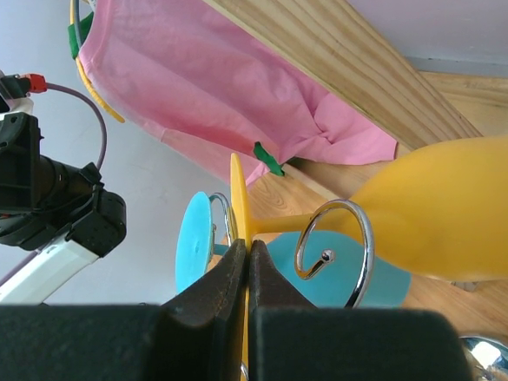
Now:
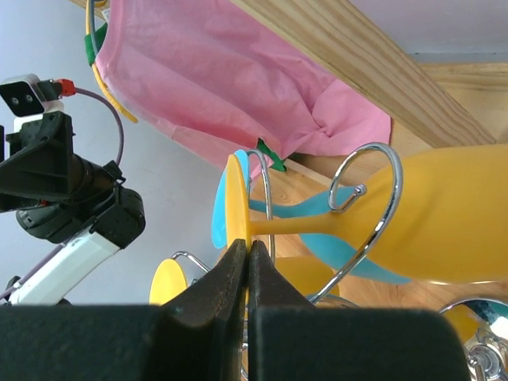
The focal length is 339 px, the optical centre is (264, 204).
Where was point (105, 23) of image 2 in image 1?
[91, 13]
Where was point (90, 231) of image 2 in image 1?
[66, 238]
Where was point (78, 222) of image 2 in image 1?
[53, 229]
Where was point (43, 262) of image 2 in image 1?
[17, 269]
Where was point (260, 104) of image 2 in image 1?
[258, 105]
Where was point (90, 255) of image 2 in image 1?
[67, 263]
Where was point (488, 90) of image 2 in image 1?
[506, 108]
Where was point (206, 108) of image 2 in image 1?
[199, 110]
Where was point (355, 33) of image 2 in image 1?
[363, 50]
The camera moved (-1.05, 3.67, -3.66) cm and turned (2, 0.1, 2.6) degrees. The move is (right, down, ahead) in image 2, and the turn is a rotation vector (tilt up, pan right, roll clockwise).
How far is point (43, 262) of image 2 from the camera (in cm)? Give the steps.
Same point in image 1: (17, 269)
Lens distortion: small
Corrected for the turn = (17, 269) rotated by (-2, -0.1, -2.6) degrees = (18, 293)
Disparity in y = 293 - 262 = 31 px
Pixels from centre = 293 - 204 = 89 px
Depth = (focal length × move down - pixels from centre × move ahead) / disparity = (339 × 3.67 - 89 × (-3.66)) / 31 = (1244.13 - (-325.74)) / 31 = 1569.87 / 31 = 50.6 cm
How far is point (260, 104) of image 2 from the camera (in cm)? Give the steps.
Same point in image 1: (258, 105)
Lens distortion: small
Corrected for the turn = (258, 105) rotated by (-2, -0.1, -2.6) degrees = (253, 118)
Disparity in y = 118 - 104 = 14 px
Pixels from centre = 118 - 204 = -86 px
Depth = (focal length × move down - pixels from centre × move ahead) / disparity = (339 × 3.67 - (-86) × (-3.66)) / 14 = (1244.13 - 314.76) / 14 = 929.37 / 14 = 66.4 cm
